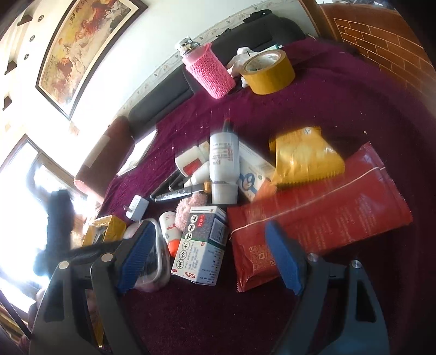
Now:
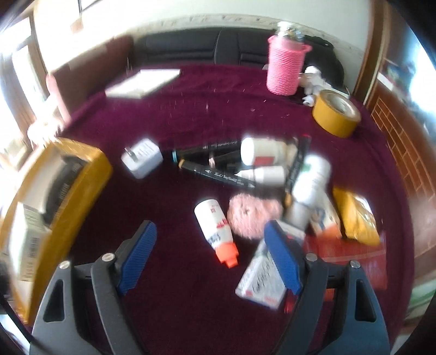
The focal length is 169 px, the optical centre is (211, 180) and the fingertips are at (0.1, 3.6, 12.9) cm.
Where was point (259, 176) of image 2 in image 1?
[193, 180]
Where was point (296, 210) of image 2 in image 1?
[213, 191]
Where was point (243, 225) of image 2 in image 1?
[180, 222]
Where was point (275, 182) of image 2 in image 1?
[205, 176]
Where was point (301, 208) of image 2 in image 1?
[215, 186]
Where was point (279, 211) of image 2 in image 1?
[198, 199]
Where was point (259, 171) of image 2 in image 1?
[193, 175]
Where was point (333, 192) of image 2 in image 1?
[269, 148]
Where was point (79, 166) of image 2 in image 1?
[105, 230]
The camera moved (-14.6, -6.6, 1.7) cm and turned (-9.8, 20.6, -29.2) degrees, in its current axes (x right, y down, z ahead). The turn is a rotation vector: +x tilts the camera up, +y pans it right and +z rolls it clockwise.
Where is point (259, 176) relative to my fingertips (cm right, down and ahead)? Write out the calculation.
Match in image 1: (193, 180)
Lens distortion: small
With the camera's turn undone = (193, 180) rotated by (9.8, -20.6, 29.2) degrees = (138, 124)
Parallax in x = 138 - 259 = -121 px
Pixels from centre = 138 - 211 = -73 px
Depth = (focal length · move right - pixels from centre · move ahead) / parallax = (169 · (-14.6) - (-73) · 1.7) / (-121) = (-2467.4 - (-124.1)) / (-121) = -2343.3 / (-121) = 19.4 cm
Right of the camera = (x - centre x) · depth / focal length = (259 - 211) · 19.4 / 169 = 5.5 cm
Down from the camera = (y - centre y) · depth / focal length = (176 - 180) · 19.4 / 169 = -0.5 cm
From the fingertips = (right, down, depth) - fingertips = (5.5, -0.5, 19.4) - (0.1, 3.6, 12.9) = (5.4, -4.1, 6.5) cm
Would the fingertips close on that exact spot? no
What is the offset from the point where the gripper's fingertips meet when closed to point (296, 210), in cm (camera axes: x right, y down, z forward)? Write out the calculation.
Match in image 1: (213, 191)
Lens distortion: large, but it has little effect on this depth
With the camera's turn undone = (213, 191) rotated by (9.8, -20.6, 29.2) degrees = (154, 146)
Parallax in x = 154 - 296 = -142 px
Pixels from centre = 154 - 211 = -57 px
Depth = (focal length · move right - pixels from centre · move ahead) / parallax = (169 · (-14.6) - (-57) · 1.7) / (-142) = (-2467.4 - (-96.9)) / (-142) = -2370.5 / (-142) = 16.7 cm
Right of the camera ≈ 9.3 cm
Down from the camera ≈ 3.3 cm
From the fingertips = (right, down, depth) - fingertips = (9.3, 3.3, 16.7) - (0.1, 3.6, 12.9) = (9.2, -0.3, 3.8) cm
Would the fingertips close on that exact spot? no
